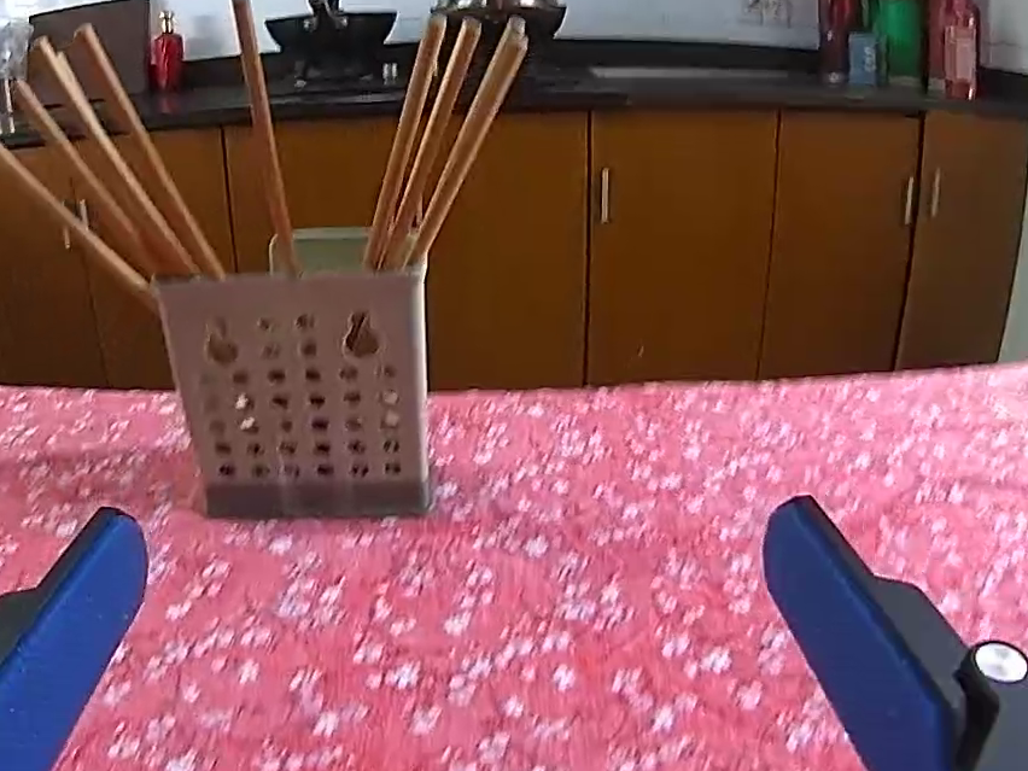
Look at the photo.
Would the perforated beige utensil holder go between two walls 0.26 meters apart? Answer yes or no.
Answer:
yes
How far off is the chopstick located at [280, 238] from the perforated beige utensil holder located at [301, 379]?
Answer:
About 0.081 meters apart.
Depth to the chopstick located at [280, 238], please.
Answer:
The camera is 0.391 meters from the chopstick located at [280, 238].
